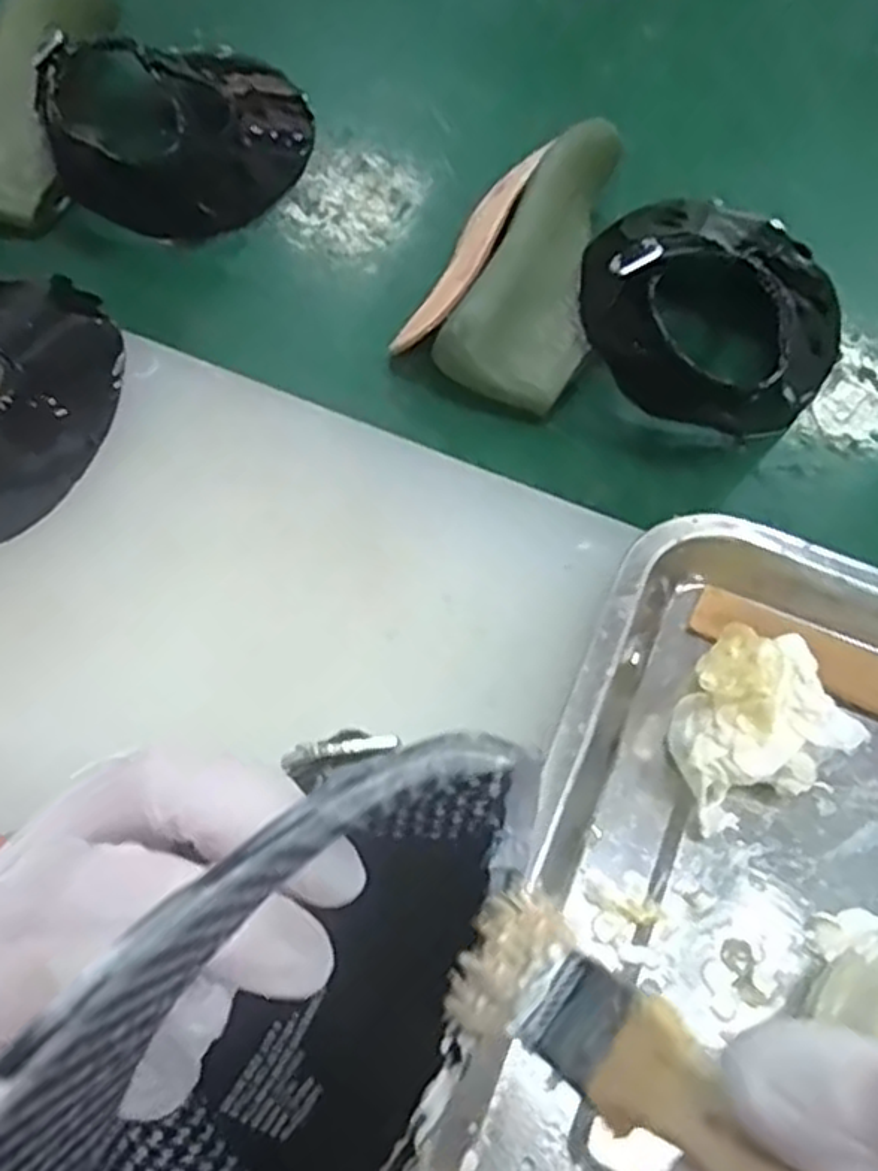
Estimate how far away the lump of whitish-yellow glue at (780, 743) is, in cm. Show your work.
Edge pixels: (700, 835), (861, 723)
Physical size ≈ 7.0 cm
Size in the image = √((861 - 700)² + (835 - 723)²) = 196 px
Focal length ≈ 940 px
Depth = focal length × physical size / size in the image = 940 × 7.0 / 196 = 33.6 cm
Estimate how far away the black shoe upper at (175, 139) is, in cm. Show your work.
Edge pixels: (44, 132), (315, 132)
Physical size ≈ 15.1 cm
Size in the image = 315 - 44 = 271 px
Depth = focal length × physical size / size in the image = 940 × 15.1 / 271 = 52.4 cm
